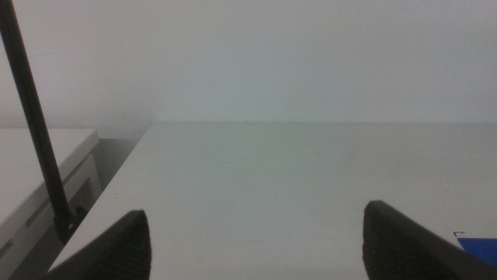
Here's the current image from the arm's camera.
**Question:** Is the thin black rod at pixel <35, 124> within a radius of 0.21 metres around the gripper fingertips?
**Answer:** no

